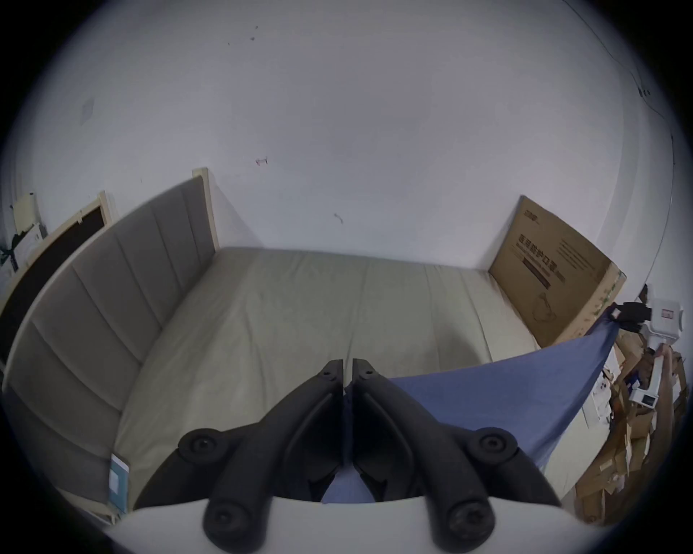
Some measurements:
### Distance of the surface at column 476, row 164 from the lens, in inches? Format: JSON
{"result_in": 27.3}

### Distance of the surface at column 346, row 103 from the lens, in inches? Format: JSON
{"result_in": 22.3}

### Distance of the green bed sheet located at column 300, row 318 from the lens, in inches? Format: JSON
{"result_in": 24.2}

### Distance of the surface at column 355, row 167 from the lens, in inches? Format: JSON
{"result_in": 28.6}

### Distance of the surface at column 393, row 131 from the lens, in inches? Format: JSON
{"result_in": 24.9}

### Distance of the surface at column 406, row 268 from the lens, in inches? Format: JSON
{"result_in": 36.5}

